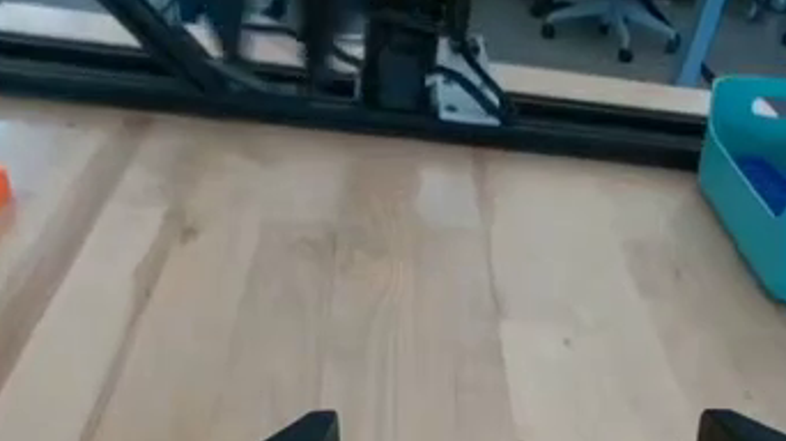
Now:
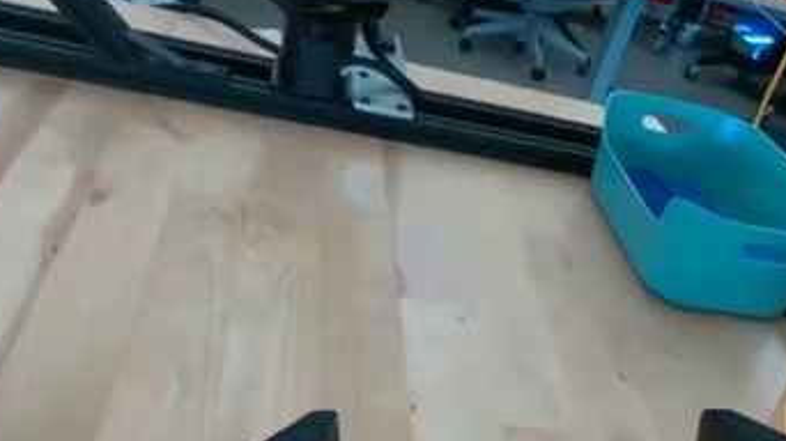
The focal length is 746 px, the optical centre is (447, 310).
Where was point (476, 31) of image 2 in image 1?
[559, 16]
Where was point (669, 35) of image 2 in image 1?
[763, 1]
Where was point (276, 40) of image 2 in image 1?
[358, 53]
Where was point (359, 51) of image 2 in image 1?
[442, 59]
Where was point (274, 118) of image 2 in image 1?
[360, 135]
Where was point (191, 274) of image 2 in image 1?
[284, 310]
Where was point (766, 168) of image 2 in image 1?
out of view
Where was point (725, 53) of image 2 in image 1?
out of view
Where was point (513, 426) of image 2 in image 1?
out of view
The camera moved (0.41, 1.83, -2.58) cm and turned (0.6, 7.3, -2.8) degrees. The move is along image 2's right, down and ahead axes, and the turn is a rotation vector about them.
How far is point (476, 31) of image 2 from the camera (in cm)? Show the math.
In image 1: (559, 16)
Lens distortion: small
With the camera's turn undone = (559, 16) rotated by (-0.6, -7.3, 2.8) degrees = (477, 32)
Shift in x = 477 - 476 = 1 px, too small to triangulate
Depth by eye ≈ 332.2 cm
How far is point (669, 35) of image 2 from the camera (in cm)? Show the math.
In image 1: (763, 1)
Lens distortion: small
With the camera's turn undone = (763, 1) rotated by (-0.6, -7.3, 2.8) degrees = (669, 36)
Shift in y = 36 - 35 = 1 px, too small to triangulate
Depth by eye ≈ 381.9 cm
